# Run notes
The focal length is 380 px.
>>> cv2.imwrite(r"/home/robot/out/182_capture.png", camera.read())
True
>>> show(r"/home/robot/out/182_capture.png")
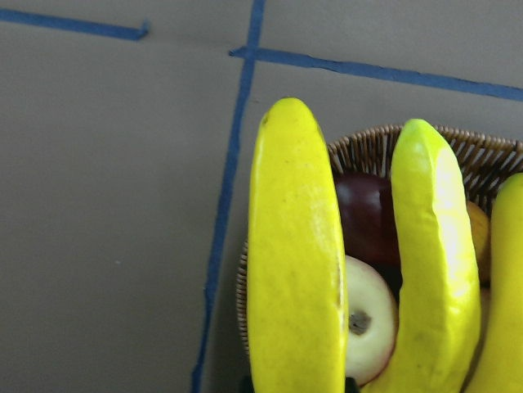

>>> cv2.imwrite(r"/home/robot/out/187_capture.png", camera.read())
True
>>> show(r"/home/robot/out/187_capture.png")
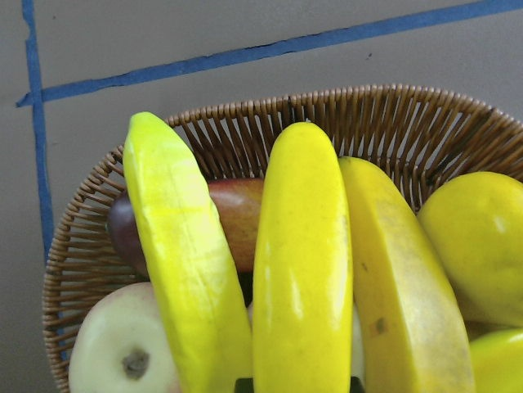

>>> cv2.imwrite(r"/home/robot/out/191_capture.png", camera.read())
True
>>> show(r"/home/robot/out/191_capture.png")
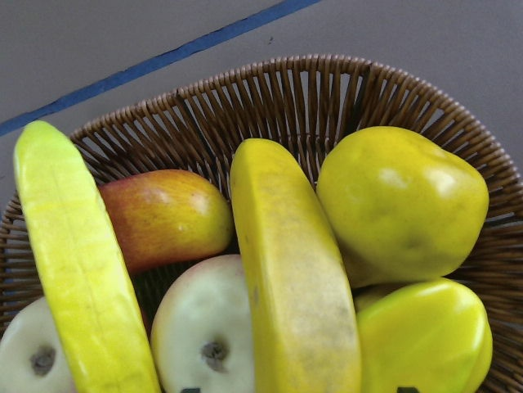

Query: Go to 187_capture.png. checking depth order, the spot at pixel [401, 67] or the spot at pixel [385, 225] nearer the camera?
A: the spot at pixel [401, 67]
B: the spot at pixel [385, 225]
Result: B
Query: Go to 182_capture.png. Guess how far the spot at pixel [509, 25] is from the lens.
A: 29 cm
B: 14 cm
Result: A
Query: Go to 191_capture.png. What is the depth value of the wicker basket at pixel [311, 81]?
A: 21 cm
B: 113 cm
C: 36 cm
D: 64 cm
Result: A
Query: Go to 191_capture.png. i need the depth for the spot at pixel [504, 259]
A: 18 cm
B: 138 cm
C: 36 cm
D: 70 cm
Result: A
